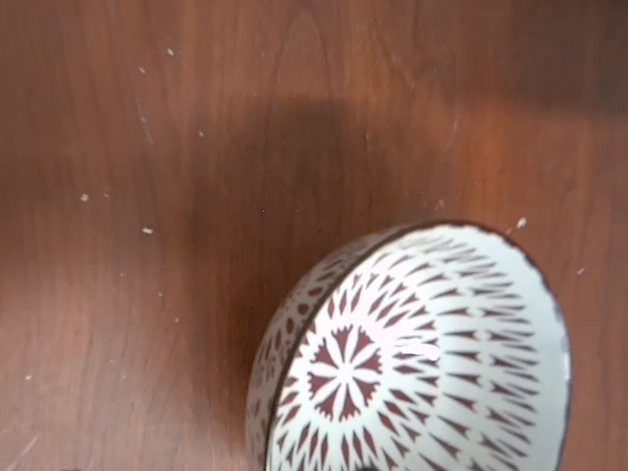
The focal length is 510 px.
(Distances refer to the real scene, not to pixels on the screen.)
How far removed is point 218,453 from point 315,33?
5.87 inches

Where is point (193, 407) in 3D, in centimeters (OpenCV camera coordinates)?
(-4.4, 5.7, 18.2)

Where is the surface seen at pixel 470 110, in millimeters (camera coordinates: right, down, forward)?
(67, -52, 240)

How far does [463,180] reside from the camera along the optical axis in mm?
243

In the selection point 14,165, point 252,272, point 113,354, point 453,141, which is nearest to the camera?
point 14,165

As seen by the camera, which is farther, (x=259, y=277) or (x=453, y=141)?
(x=453, y=141)

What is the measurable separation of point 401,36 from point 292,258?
96 millimetres

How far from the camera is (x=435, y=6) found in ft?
0.73

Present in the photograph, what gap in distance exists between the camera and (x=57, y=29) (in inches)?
5.53

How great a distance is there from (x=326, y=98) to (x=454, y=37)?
0.233ft

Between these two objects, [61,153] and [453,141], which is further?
[453,141]

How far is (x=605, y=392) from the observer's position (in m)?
0.32

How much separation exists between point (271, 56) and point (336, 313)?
0.09m

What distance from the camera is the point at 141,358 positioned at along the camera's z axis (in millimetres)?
168

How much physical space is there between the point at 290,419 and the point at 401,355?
0.05m

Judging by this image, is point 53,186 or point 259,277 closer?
point 53,186

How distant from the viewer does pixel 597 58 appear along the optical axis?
286mm

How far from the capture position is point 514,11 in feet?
0.81

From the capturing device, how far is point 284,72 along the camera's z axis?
0.18 meters

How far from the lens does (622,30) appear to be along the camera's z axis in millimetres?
294

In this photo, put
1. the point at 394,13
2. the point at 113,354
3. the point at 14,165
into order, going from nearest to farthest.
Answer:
the point at 14,165
the point at 113,354
the point at 394,13

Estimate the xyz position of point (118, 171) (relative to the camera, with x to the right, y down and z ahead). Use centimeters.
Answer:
(-6.3, -1.9, 15.6)

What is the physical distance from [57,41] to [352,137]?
4.46 inches
